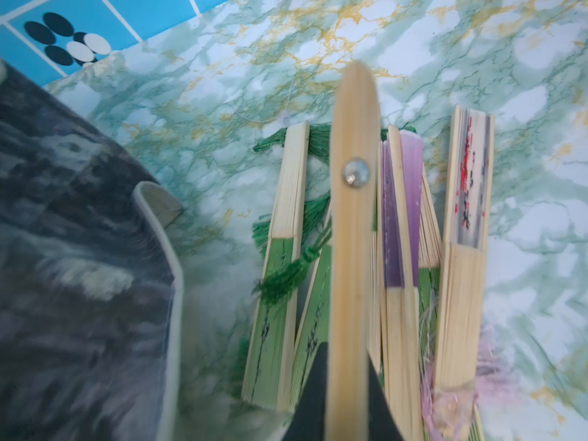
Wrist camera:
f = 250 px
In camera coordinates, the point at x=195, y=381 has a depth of 20.4 cm.
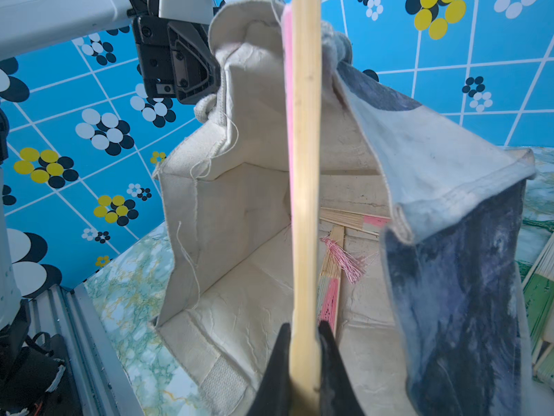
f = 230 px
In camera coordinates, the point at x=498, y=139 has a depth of 47.0 cm.
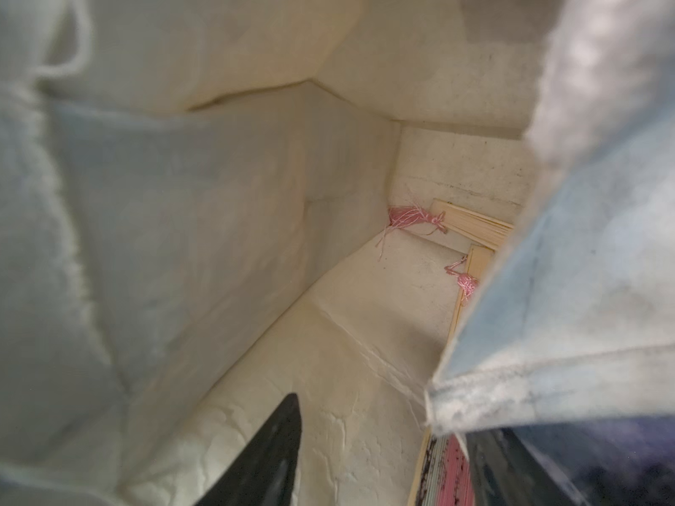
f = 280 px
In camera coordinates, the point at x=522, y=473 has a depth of 5.9 cm.
